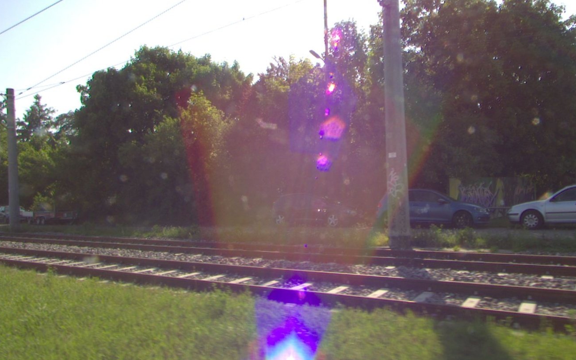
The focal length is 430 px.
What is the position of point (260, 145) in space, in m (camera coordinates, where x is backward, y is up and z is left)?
(-24.33, 1.84, 1.52)

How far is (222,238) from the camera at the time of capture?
563 inches

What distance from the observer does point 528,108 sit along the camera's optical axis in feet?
89.6

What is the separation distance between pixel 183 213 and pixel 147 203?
2.75 meters

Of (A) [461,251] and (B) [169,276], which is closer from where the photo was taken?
(B) [169,276]

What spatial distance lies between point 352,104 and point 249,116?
8.06 metres

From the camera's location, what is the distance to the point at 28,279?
6587 mm

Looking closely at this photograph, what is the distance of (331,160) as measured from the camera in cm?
1891

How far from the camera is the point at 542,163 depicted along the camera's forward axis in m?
27.3

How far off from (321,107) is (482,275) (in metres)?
14.3

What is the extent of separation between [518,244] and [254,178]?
633 inches

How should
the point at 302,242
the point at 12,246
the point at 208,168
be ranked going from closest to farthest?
the point at 302,242
the point at 12,246
the point at 208,168

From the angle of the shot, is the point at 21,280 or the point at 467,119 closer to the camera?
the point at 21,280

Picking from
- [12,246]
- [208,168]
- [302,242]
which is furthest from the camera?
[208,168]

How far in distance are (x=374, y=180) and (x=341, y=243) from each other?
7.67 metres

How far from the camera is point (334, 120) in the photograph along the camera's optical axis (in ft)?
69.9

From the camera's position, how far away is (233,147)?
81.0 ft

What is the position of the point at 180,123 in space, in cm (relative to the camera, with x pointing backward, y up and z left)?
(-2493, 303, 607)

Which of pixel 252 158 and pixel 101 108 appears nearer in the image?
pixel 252 158

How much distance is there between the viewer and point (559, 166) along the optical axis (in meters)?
26.1

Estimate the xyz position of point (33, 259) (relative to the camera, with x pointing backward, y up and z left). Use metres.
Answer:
(-11.46, -1.97, 6.56)

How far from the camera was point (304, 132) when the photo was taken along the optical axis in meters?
20.6

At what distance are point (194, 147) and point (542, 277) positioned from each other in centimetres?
2071
